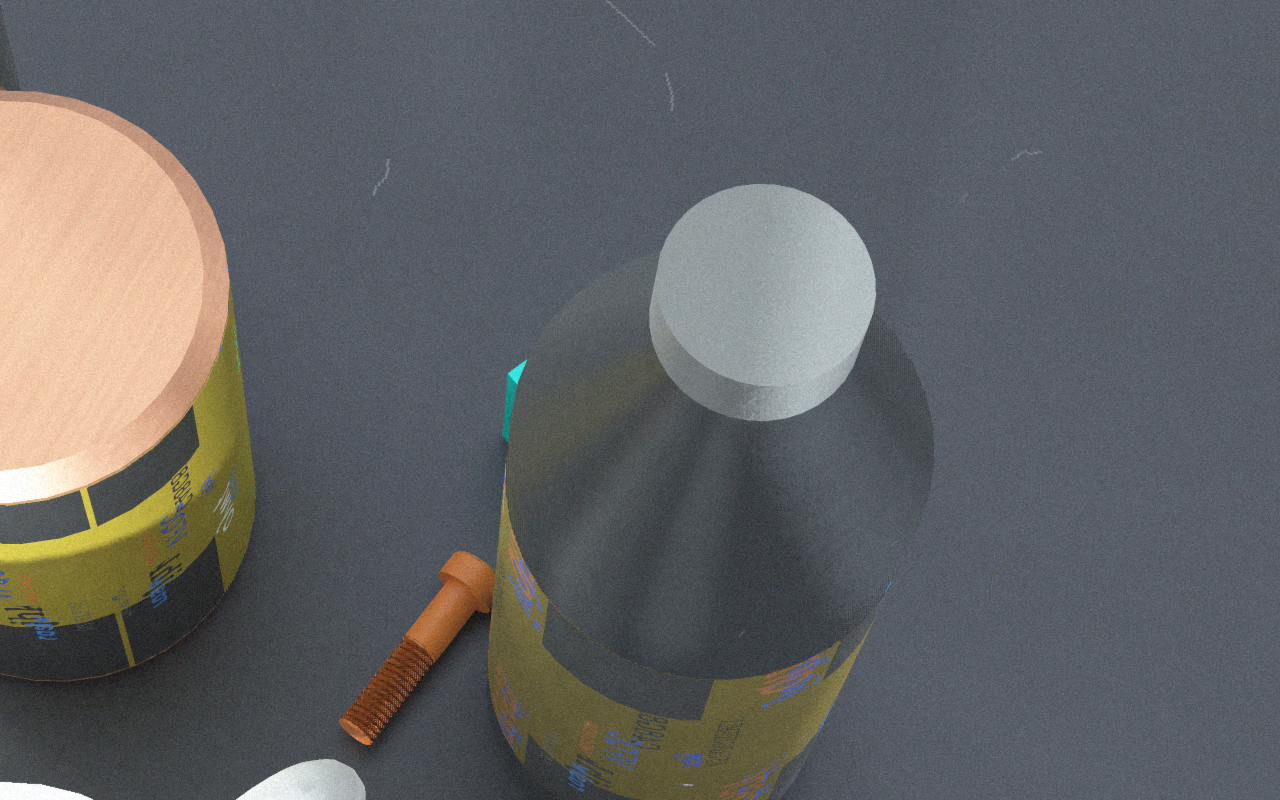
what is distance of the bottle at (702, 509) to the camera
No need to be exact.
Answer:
0.44 m
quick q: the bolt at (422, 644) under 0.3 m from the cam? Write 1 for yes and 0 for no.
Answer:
0
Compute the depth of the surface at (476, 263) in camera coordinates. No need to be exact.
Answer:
0.63 m
